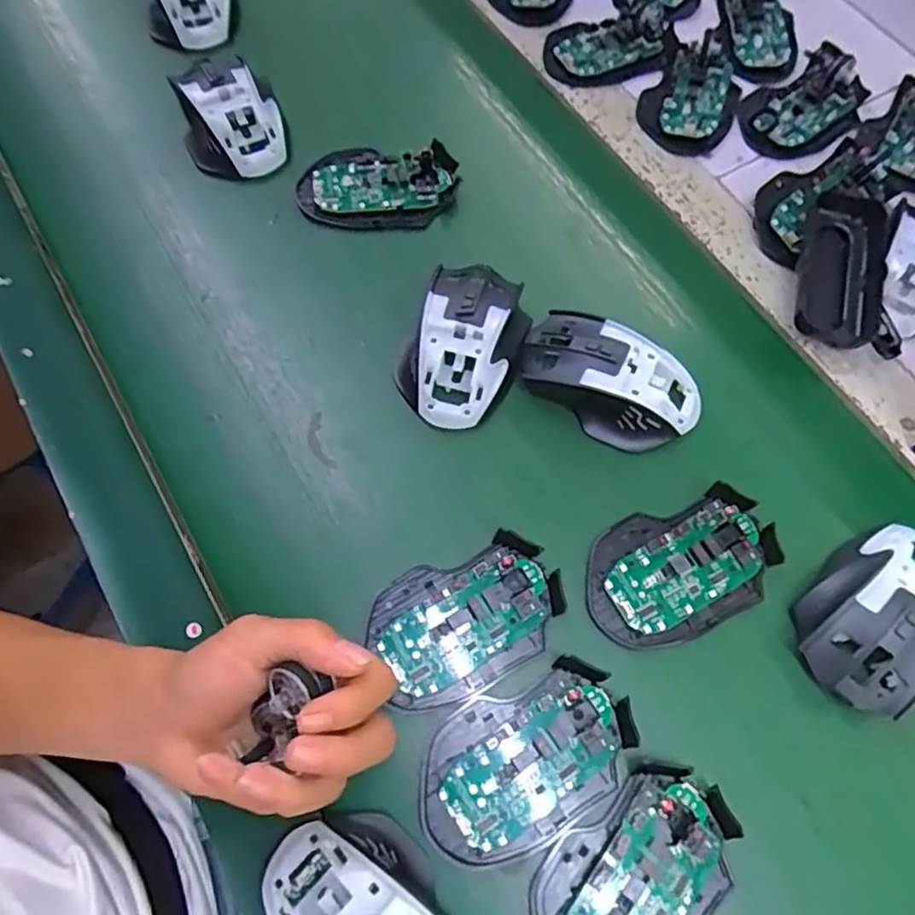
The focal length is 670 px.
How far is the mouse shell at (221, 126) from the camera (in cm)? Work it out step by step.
Edges: (214, 58), (248, 180)
Real span ≈ 9.4 cm
Span in pixels = √((248 - 214)² + (180 - 58)²) = 127 px
Distance = focal length × real span / span in pixels = 670 × 9.4 / 127 = 49.6 cm
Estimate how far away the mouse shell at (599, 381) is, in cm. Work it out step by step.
Edges: (530, 329), (691, 430)
Real span ≈ 12.0 cm
Span in pixels = √((691 - 530)² + (430 - 329)²) = 190 px
Distance = focal length × real span / span in pixels = 670 × 12.0 / 190 = 42.3 cm
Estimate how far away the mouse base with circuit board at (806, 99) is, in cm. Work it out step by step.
Edges: (744, 140), (856, 60)
Real span ≈ 11.1 cm
Span in pixels = √((856 - 744)² + (140 - 60)²) = 138 px
Distance = focal length × real span / span in pixels = 670 × 11.1 / 138 = 53.9 cm
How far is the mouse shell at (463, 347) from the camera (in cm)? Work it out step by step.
Edges: (493, 270), (431, 426)
Real span ≈ 10.7 cm
Span in pixels = √((493 - 431)² + (426 - 270)²) = 168 px
Distance = focal length × real span / span in pixels = 670 × 10.7 / 168 = 42.7 cm
